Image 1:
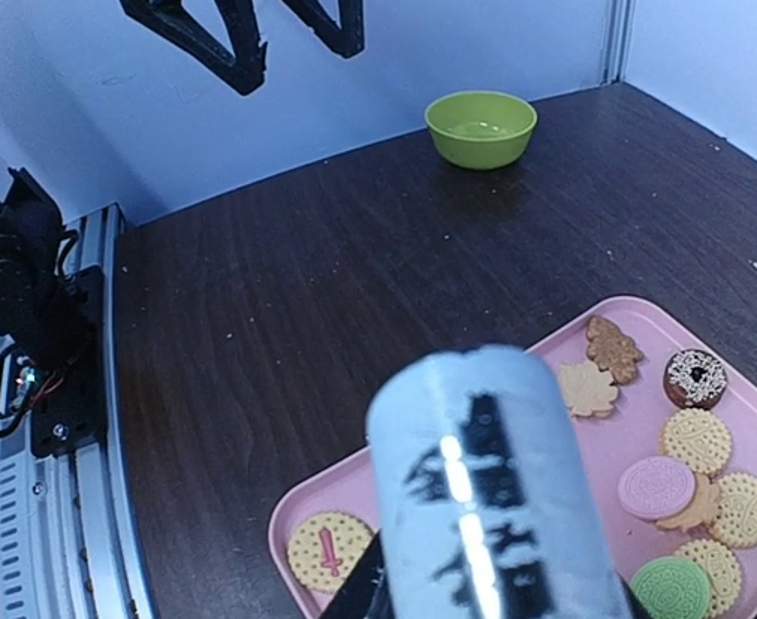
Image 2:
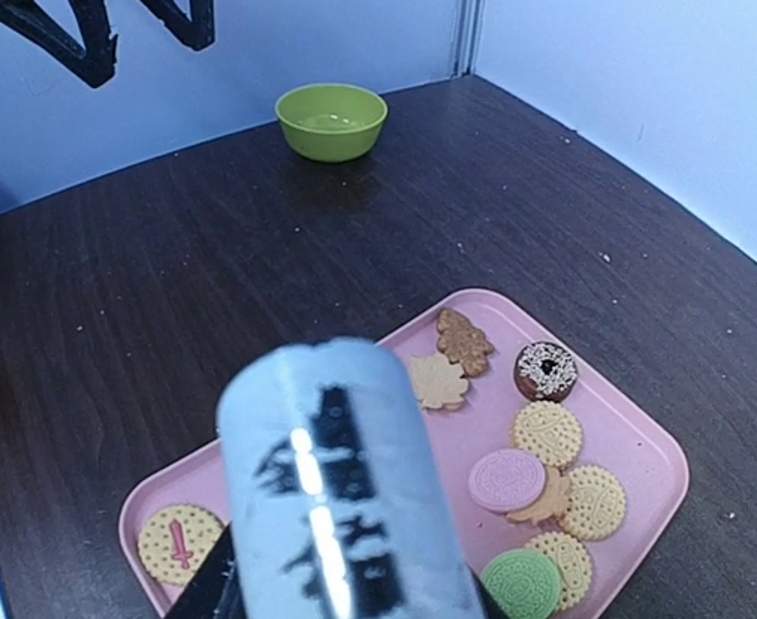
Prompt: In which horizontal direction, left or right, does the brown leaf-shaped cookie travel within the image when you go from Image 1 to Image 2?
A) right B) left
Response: B

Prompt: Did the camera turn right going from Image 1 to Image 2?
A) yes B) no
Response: A

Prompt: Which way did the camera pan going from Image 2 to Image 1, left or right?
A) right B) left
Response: B

